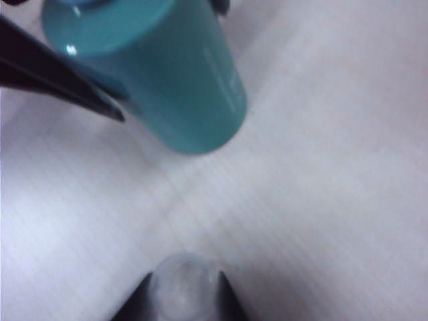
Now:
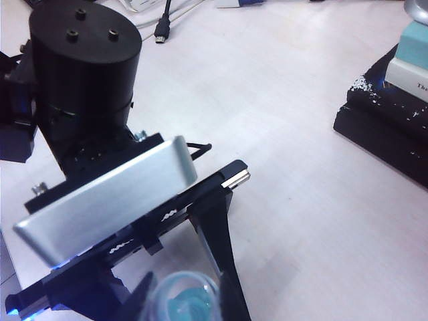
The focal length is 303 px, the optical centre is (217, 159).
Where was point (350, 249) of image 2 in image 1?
[386, 26]
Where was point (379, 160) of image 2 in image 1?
out of view
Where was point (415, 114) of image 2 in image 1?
out of view
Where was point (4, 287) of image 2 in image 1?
out of view
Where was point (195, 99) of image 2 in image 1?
out of view
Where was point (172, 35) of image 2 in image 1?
out of view
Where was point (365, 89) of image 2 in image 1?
out of view
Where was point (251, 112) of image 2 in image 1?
out of view
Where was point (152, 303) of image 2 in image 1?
on the gripper
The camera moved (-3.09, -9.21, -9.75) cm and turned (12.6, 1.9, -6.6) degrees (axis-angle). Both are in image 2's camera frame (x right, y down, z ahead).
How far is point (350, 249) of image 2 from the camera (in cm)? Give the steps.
Match in image 1: (386, 26)
Lens distortion: small
With the camera's turn undone = (386, 26) rotated by (-12.6, -1.9, 6.6) degrees = (373, 119)
Shift in y = 119 - 249 = -130 px
Pixels from centre = 119 - 159 = -40 px
Depth = (focal length · move down - pixels from centre · move ahead) / shift = (303 · (-9.21) - (-40) · (-9.75)) / (-130) = (-2790.63 - 390) / (-130) = -3180.63 / (-130) = 24.5 cm
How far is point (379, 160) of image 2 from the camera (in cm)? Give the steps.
Match in image 1: out of view, so can't triangulate
Depth by eye ≈ 28.3 cm
